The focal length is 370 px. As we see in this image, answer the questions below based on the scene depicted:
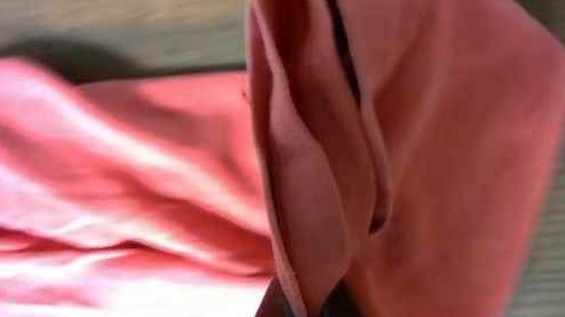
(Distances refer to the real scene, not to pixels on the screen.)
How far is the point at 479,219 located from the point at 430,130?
44 mm

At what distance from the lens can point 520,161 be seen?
0.140m

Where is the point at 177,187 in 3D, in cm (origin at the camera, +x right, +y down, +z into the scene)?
(-4.7, 1.3, 17.1)

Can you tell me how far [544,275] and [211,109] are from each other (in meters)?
0.159

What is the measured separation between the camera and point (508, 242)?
0.488 ft

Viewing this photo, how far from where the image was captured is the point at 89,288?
0.631 feet

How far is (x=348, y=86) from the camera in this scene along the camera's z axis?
5.27 inches

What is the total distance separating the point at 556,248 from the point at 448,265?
4.5 centimetres

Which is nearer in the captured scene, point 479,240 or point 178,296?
point 479,240

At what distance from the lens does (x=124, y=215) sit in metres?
0.175

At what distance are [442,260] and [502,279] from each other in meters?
0.030

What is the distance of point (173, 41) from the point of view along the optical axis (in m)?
0.166

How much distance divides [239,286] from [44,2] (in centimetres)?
15.6

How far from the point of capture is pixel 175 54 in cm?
16.7

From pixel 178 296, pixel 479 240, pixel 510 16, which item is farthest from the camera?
pixel 178 296

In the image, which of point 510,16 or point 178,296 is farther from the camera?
point 178,296

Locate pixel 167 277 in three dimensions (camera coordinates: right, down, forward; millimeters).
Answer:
(-55, 57, 180)

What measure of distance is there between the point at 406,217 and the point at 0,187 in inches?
7.49

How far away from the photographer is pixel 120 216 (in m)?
0.175

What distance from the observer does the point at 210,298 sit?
6.99 inches

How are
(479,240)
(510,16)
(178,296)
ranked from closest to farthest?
(510,16)
(479,240)
(178,296)

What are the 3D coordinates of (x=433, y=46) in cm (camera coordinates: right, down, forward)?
(5.4, -4.1, 13.2)

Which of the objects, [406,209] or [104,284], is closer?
[406,209]
